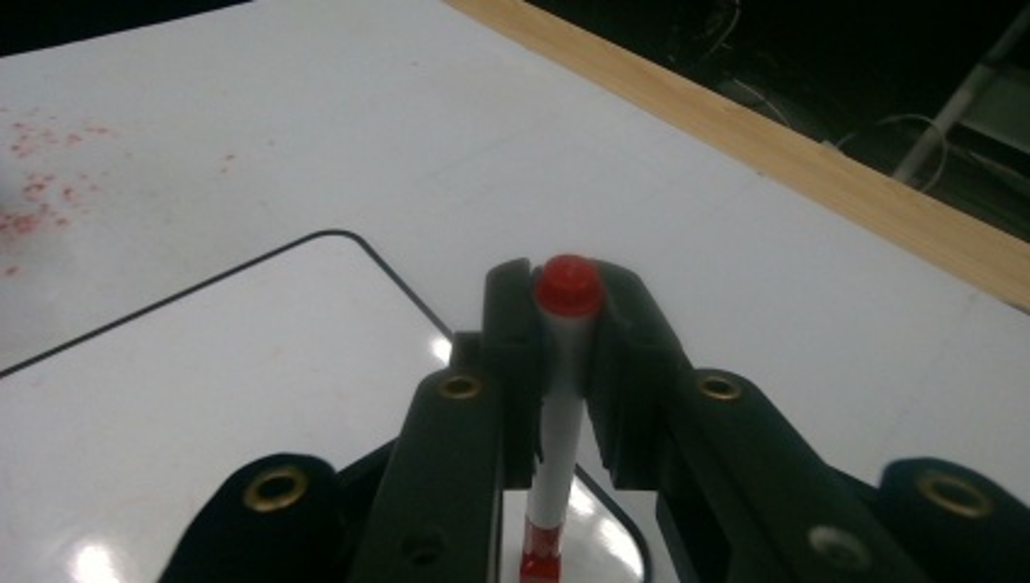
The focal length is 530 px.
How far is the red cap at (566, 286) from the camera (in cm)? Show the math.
Actual size ≈ 1.1 cm
Edges: (535, 286), (601, 286)
Apparent size = 601 − 535 = 66 px
Distance from the camera = focal length × actual size / apparent size = 530 × 1.1 / 66 = 8.8 cm
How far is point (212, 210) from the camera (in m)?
0.26
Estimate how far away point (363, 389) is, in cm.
19.9
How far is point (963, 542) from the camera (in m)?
0.05
